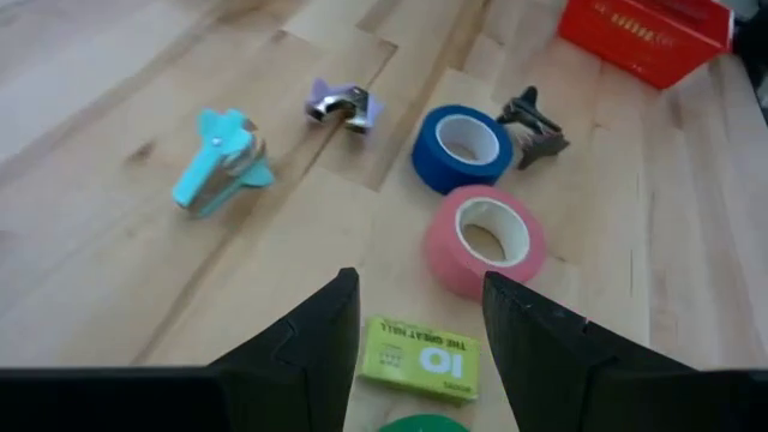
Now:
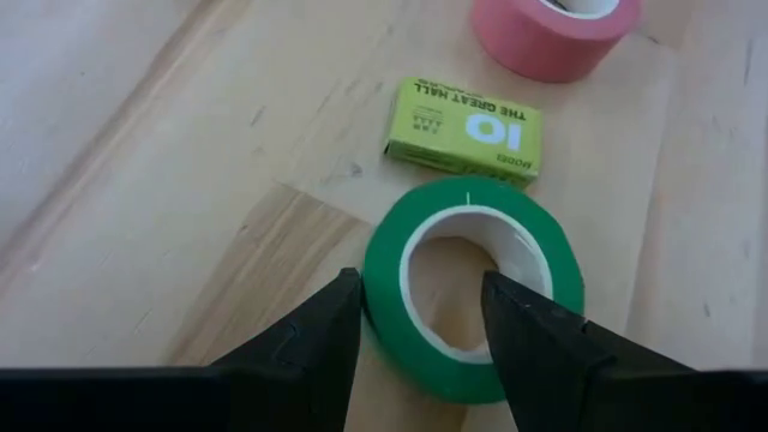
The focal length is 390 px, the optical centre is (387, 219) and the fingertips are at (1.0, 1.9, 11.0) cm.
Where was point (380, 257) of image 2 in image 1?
out of view
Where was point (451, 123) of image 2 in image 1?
[409, 357]
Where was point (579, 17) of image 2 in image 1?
[501, 264]
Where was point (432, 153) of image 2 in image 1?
[395, 383]
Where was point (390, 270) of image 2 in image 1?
out of view
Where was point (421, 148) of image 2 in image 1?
[386, 380]
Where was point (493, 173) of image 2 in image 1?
[442, 396]
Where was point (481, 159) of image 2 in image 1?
[432, 386]
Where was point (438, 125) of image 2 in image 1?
[399, 360]
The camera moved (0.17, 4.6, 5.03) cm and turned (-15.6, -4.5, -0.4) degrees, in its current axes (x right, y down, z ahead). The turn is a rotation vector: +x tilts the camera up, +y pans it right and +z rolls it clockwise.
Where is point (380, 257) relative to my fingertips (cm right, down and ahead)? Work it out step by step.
Match in image 1: out of view, so can't triangulate
Depth by eye ~ 10.8 cm
Right of the camera = (x - centre x) * depth / focal length = (380 - 387) * 10.8 / 390 = -0.2 cm
Down from the camera = (y - centre y) * depth / focal length = (257 - 219) * 10.8 / 390 = 1.1 cm
From the fingertips = (right, down, depth) - fingertips = (-0.2, 1.1, 10.8) - (1.0, 1.9, 11.0) = (-1.2, -0.8, -0.2) cm
Would the fingertips close on that exact spot? yes
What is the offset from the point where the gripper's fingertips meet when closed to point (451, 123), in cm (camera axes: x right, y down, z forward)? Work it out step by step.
Match in image 1: (409, 357)
Lens distortion: small
Without the rotation = (409, 357) rotated by (15.6, 4.5, 0.4) degrees = (437, 246)
Parallax in y = 246 - 123 = 123 px
Pixels from centre = 246 - 219 = 27 px
Depth = (focal length * move down - pixels from centre * move ahead) / parallax = (390 * 4.6 - 27 * 5.03) / 123 = (1794 - 135.81) / 123 = 1658.19 / 123 = 13.5 cm
Right of the camera = (x - centre x) * depth / focal length = (451 - 387) * 13.5 / 390 = 2.2 cm
Down from the camera = (y - centre y) * depth / focal length = (123 - 219) * 13.5 / 390 = -3.3 cm
From the fingertips = (right, down, depth) - fingertips = (2.2, -3.3, 13.5) - (1.0, 1.9, 11.0) = (1.2, -5.2, 2.5) cm
Would the fingertips close on that exact spot? no
